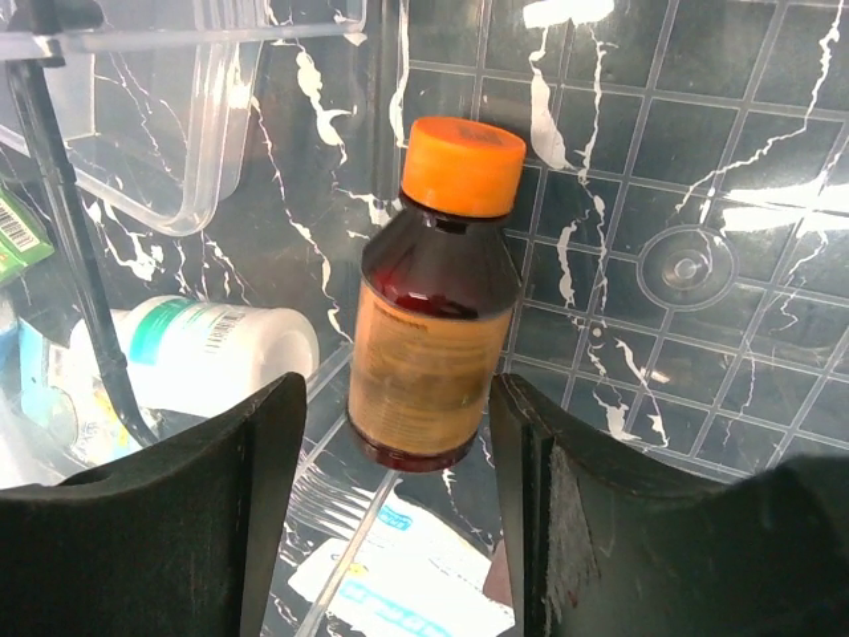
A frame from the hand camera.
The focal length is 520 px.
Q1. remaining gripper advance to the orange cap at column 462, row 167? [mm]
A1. Approximately 24 millimeters.

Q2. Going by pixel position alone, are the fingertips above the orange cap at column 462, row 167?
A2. No.

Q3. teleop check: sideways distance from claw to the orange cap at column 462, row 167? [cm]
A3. Roughly 1.7 centimeters right.

